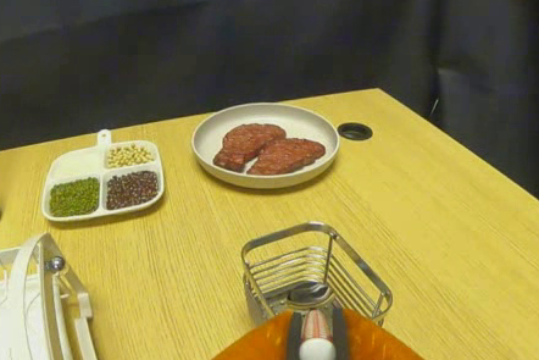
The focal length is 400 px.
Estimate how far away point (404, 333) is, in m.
0.27
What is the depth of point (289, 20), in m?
0.79
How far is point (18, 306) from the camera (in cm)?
13.9
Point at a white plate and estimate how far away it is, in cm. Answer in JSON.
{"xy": [305, 126], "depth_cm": 56.3}
